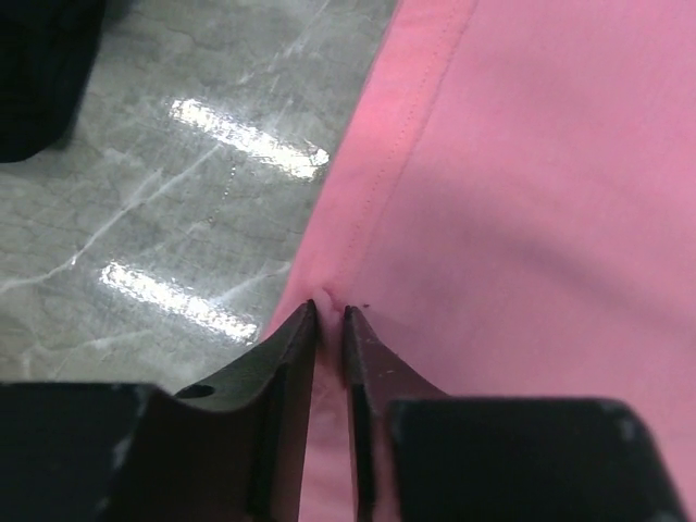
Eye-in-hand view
In this image, the black cloth at 49,37 sits on the gripper's left.
Along the gripper's pointing direction, the pink cloth at 506,209 lies ahead of the fingertips by 1.2 inches.
Moving straight along its axis, the tool tip reaches the level of the black cloth at 49,37 after 2.0 inches.
